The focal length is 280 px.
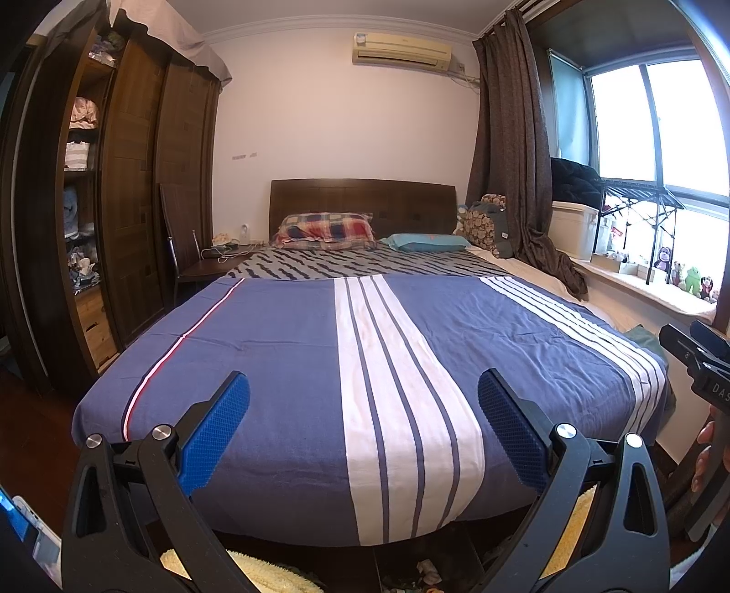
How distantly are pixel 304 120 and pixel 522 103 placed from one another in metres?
1.60

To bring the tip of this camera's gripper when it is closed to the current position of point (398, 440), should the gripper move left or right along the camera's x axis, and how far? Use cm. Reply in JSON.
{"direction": "right", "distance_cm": 4.5}

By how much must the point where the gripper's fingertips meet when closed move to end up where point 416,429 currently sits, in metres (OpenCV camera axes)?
(0.073, 0.159, 0.242)

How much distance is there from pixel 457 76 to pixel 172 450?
8.962ft

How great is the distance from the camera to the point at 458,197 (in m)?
2.16

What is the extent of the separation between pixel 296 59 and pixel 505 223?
83.28 inches

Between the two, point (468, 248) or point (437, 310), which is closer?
point (437, 310)

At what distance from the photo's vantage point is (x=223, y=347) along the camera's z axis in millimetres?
572

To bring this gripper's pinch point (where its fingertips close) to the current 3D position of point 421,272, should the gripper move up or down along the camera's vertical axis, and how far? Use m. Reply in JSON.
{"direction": "up", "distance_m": 0.139}

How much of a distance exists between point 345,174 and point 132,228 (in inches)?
60.95

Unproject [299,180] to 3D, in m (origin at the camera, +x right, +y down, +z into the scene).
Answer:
(-0.506, -0.862, 1.971)

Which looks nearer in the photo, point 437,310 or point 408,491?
point 408,491

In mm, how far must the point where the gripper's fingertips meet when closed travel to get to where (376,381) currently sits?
378

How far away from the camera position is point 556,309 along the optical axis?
2.794 feet

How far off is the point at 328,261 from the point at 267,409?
1161 millimetres

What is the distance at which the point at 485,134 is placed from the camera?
1.88 m

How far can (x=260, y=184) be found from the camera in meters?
1.99

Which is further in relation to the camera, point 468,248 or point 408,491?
point 468,248

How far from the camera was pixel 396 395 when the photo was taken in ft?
1.47

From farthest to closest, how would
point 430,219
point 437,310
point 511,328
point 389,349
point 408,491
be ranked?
point 430,219, point 437,310, point 511,328, point 389,349, point 408,491

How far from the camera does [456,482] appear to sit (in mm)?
334

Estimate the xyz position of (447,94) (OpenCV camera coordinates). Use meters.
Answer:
(0.681, -1.683, 1.864)

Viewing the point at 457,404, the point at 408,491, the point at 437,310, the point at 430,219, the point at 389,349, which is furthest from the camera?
the point at 430,219

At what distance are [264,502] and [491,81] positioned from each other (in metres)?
2.60

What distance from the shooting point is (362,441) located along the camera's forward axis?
35.5 centimetres

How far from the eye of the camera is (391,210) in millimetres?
2070

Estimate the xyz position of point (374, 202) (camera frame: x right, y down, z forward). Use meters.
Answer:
(0.065, -0.698, 2.048)
